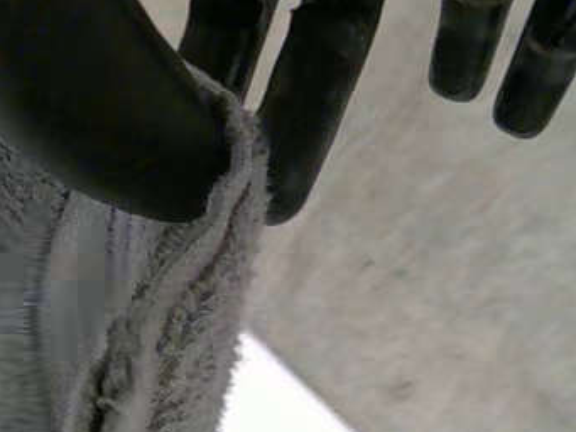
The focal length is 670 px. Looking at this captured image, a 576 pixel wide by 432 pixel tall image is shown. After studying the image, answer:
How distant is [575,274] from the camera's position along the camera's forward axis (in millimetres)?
638

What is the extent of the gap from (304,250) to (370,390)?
0.569 ft

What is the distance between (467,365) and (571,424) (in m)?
0.110

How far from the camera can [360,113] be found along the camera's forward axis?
29.72 inches

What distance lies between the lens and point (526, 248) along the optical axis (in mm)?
661

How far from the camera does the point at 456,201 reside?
0.696 metres

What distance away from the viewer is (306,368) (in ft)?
2.449

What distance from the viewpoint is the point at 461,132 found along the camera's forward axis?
70.2 centimetres

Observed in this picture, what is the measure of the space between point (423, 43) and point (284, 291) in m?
0.311

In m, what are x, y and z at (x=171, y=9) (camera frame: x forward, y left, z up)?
(0.891, 0.153, 0.269)

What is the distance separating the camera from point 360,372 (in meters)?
0.719

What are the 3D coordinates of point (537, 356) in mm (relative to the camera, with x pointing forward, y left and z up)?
(643, -242, -137)

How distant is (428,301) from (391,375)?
8.9cm

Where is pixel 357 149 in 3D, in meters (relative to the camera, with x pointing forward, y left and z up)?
(0.752, -0.076, 0.073)

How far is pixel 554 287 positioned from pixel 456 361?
0.394 ft

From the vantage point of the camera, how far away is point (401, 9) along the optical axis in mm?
748

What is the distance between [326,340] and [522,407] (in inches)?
8.47

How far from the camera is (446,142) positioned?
70.8 centimetres
